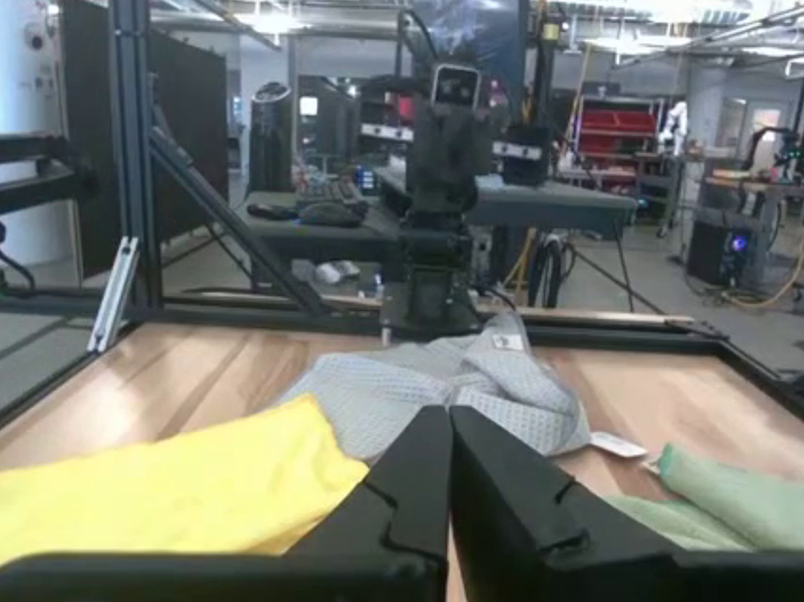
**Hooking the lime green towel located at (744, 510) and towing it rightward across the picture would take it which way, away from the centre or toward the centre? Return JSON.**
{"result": "away from the centre"}

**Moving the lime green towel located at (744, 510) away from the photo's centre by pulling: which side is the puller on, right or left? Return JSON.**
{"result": "right"}

